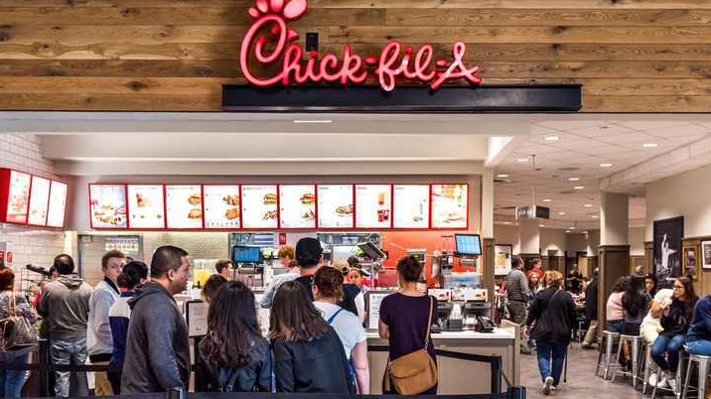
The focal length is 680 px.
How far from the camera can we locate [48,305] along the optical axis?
6216 millimetres

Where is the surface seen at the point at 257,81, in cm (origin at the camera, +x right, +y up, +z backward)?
(-68, 81, -466)

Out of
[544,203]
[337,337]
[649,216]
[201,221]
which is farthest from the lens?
[544,203]

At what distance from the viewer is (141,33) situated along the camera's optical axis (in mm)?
4764

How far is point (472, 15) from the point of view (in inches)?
189

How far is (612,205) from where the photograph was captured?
13.4 m

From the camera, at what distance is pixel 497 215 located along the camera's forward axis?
22.5 m

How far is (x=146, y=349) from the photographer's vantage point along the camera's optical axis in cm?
333

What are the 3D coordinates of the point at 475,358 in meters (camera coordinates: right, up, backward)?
(0.82, -1.10, -4.67)

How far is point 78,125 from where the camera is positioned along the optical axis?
629cm

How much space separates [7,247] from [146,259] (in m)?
2.49

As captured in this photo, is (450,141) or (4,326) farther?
(450,141)

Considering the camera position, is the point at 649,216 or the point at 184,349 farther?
the point at 649,216

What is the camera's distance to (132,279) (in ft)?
15.8

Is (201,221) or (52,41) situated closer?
(52,41)

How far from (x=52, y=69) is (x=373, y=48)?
2.29m

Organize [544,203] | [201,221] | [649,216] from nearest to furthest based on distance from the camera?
[201,221], [649,216], [544,203]

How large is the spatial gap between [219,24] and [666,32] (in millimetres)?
3162

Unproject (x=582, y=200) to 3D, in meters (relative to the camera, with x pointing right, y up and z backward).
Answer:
(5.77, -0.04, -17.31)

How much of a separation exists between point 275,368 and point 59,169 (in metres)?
7.46

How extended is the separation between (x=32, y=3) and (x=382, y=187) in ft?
18.8

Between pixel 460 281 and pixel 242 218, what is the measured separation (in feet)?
12.0

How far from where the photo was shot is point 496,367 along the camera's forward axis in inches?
166
